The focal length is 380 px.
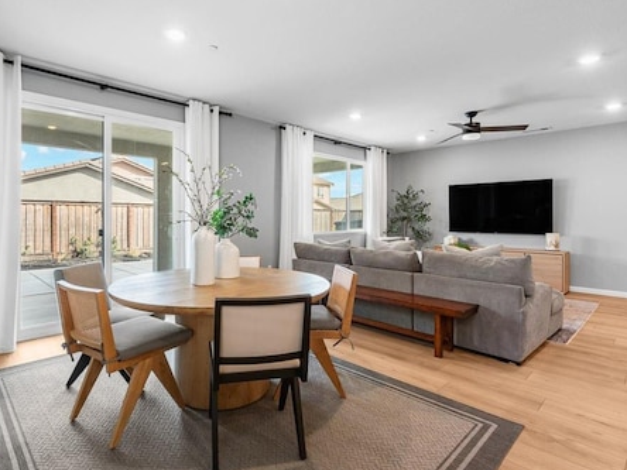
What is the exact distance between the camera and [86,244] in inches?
140

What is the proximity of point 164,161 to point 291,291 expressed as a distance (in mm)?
2747

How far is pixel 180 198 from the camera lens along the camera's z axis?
418 cm

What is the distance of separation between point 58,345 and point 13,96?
2132mm

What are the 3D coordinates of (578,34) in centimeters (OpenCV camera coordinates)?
(186, -143, 283)

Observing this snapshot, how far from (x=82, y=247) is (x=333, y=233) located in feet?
13.4

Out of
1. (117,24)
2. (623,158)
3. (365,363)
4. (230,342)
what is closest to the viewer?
(230,342)

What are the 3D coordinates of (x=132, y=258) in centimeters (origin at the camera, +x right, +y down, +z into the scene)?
(-199, 26, 392)

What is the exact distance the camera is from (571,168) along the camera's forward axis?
6.16 meters

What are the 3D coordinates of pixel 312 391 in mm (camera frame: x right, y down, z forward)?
(-22, 1008, 2504)

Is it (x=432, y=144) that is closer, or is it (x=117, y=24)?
(x=117, y=24)

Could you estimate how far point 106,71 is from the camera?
10.6 ft

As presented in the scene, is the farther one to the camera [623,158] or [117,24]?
[623,158]

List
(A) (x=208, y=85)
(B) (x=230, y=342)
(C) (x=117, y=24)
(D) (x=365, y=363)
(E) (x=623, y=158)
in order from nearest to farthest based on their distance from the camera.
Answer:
(B) (x=230, y=342)
(C) (x=117, y=24)
(D) (x=365, y=363)
(A) (x=208, y=85)
(E) (x=623, y=158)

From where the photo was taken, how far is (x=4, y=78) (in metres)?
2.79

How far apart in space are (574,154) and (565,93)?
2.25 metres

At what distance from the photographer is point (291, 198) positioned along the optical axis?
5459mm

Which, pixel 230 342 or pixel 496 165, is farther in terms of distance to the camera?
pixel 496 165

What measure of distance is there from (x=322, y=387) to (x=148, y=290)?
4.27 feet

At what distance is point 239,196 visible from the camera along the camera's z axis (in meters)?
4.88

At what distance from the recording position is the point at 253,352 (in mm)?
1716

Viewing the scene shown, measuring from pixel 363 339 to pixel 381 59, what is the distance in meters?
2.49

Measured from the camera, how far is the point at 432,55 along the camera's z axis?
10.4ft
